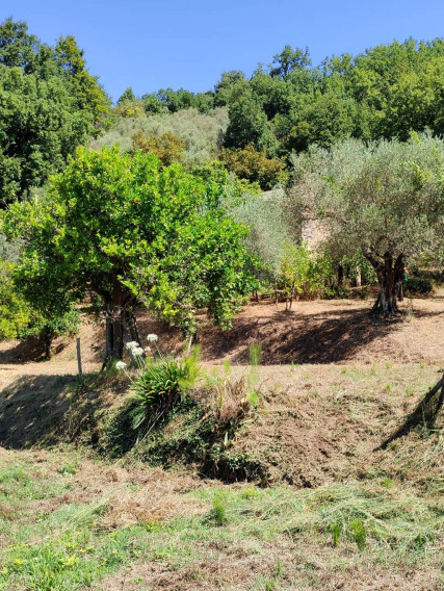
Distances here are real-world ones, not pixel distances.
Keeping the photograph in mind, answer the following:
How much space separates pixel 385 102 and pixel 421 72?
458 centimetres

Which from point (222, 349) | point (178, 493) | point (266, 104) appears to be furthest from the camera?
point (266, 104)

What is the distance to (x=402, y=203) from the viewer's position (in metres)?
15.5

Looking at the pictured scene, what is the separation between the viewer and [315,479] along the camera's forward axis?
7769mm

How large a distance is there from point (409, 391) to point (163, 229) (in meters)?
6.17

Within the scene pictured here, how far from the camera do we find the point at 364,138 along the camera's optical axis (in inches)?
1863

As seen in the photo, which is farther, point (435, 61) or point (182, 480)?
point (435, 61)

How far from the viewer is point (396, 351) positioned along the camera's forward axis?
1532cm

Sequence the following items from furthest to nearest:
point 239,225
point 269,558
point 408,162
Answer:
point 408,162 > point 239,225 > point 269,558

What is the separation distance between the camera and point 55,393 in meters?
13.1

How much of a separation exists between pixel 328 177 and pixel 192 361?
34.1ft

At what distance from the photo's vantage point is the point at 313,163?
74.4 ft

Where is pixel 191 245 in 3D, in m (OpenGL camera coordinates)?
(-0.69, 1.16, -11.82)

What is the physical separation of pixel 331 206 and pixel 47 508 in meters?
12.8

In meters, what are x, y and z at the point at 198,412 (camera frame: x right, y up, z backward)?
(-0.44, -2.16, -9.56)

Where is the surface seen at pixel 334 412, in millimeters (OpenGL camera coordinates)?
(1881, -1956, -8640)

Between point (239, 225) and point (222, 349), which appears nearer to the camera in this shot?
point (239, 225)

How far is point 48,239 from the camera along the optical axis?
12.4 metres

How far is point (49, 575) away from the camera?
5.87m

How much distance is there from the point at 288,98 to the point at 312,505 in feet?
208

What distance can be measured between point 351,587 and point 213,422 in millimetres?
4342

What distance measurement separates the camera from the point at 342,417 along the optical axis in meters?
8.48

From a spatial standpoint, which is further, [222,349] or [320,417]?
[222,349]
